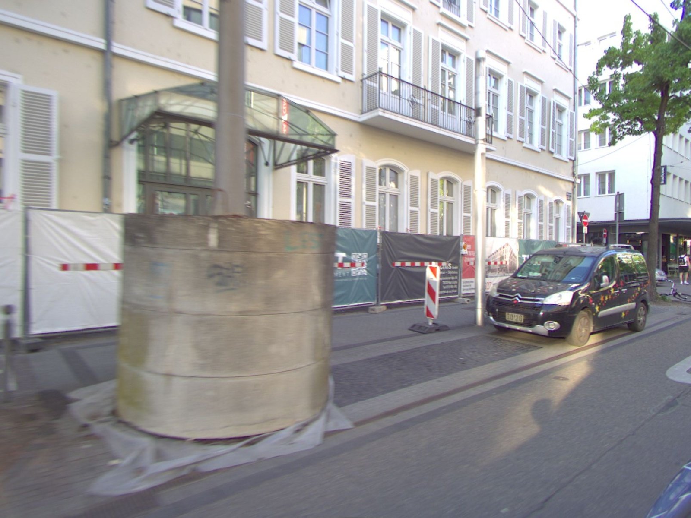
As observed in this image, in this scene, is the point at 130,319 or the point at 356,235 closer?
the point at 130,319

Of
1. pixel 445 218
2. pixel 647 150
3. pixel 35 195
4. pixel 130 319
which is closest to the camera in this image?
pixel 130 319

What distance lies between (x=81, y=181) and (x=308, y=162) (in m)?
4.87

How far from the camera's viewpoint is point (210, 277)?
358 cm

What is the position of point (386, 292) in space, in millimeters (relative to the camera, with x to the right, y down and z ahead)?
(1043, 809, 10844)

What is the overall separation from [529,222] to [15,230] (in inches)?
662

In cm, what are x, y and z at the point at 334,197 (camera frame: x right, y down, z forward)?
(-26, -149, 1084)

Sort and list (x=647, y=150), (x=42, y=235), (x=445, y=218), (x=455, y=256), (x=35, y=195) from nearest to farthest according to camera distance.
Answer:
(x=42, y=235) → (x=35, y=195) → (x=455, y=256) → (x=445, y=218) → (x=647, y=150)

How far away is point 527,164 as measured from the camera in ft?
54.7

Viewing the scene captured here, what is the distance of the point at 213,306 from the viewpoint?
358cm

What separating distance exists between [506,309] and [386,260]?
3.65 m

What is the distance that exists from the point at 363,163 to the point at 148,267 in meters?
8.37

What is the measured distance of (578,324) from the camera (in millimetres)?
7458

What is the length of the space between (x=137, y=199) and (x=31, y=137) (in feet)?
5.97

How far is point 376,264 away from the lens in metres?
11.7

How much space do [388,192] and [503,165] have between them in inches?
235

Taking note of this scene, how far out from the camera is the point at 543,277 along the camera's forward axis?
8265 mm

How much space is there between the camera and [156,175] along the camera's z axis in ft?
27.4

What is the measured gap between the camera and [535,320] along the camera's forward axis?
7.43 metres

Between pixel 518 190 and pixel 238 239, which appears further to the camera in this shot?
pixel 518 190

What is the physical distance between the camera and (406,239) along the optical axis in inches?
442

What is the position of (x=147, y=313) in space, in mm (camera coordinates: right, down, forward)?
(-1697, 445, 3705)
